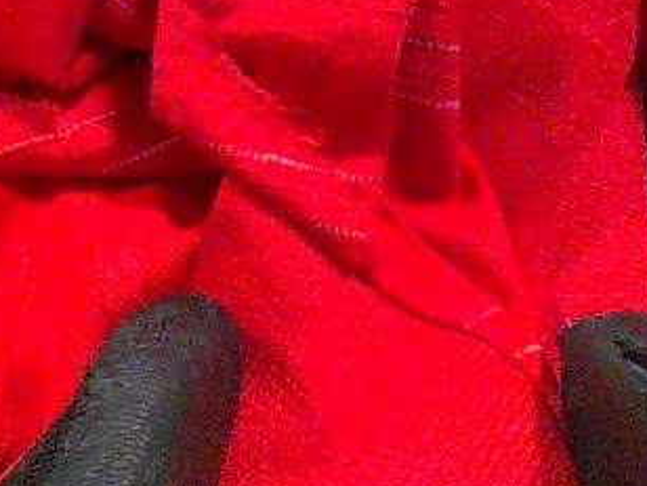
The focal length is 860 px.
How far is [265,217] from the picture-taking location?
104 mm

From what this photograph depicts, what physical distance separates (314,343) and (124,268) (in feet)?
0.09

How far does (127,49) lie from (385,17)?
4.0 centimetres

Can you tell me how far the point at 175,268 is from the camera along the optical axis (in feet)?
0.36

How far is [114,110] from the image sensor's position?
0.384 ft

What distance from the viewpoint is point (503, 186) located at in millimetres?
115

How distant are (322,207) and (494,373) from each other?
28 millimetres

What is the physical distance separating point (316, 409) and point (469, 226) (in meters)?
0.03

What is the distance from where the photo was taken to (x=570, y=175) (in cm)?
12.0

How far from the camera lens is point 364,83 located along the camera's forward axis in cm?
9.8

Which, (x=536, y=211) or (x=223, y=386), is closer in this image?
(x=223, y=386)

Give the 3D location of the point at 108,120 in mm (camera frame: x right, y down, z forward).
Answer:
(-29, -16, 116)

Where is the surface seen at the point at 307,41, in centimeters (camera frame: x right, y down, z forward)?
(-0.2, -2.3, 9.7)

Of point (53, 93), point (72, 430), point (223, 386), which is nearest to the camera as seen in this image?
point (72, 430)

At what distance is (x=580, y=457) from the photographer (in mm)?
88

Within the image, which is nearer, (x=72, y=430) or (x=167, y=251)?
(x=72, y=430)

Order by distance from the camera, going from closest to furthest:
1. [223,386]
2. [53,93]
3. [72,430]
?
[72,430] → [223,386] → [53,93]

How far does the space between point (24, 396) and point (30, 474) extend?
3.6 cm

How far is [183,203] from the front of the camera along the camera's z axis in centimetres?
11.8

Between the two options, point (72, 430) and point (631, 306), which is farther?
point (631, 306)

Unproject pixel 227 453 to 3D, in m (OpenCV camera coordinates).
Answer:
(-0.010, 0.023, 0.092)

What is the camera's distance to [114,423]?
0.07 meters
